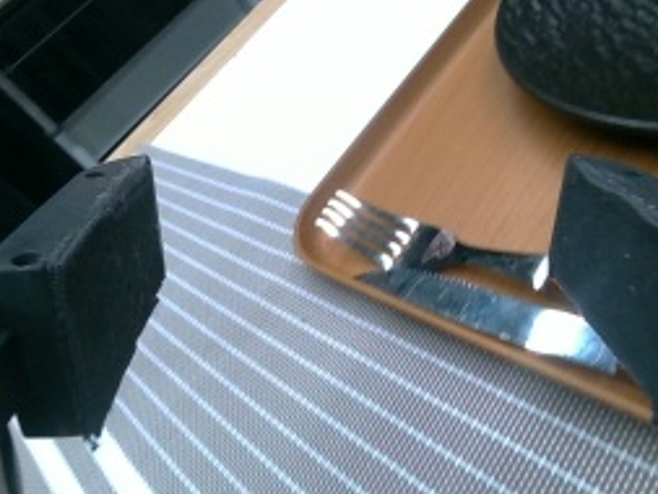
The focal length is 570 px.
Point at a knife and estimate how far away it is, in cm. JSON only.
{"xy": [547, 331], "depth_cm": 17.7}
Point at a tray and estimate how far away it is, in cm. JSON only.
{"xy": [459, 152], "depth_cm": 25.6}
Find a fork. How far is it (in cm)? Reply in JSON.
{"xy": [386, 235], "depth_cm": 24.1}
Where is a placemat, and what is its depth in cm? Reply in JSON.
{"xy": [313, 419], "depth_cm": 20.9}
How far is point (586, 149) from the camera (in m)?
0.220
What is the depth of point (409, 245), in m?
0.232
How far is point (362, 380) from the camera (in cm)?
21.0
